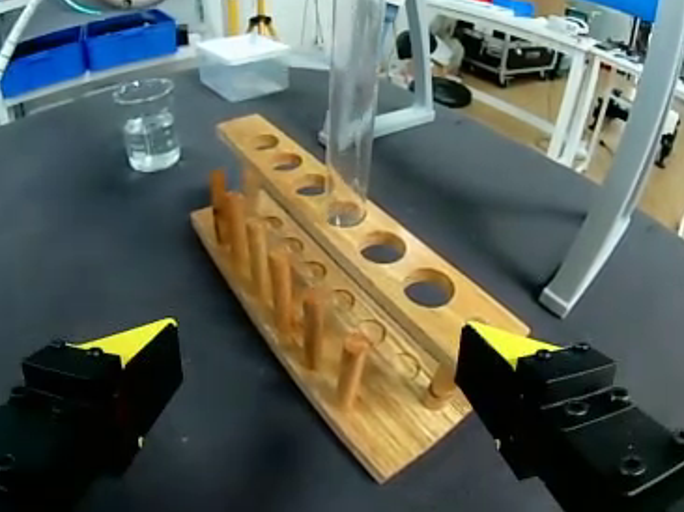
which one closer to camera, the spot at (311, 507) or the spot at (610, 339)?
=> the spot at (311, 507)
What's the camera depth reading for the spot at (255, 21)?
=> 171.6 cm
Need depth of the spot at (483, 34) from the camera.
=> 275.2 cm
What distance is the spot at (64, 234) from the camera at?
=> 29.1 cm
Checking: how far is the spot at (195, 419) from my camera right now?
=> 19.6 cm
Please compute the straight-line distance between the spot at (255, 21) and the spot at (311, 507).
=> 207.2 cm
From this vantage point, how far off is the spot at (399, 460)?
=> 17.5 cm
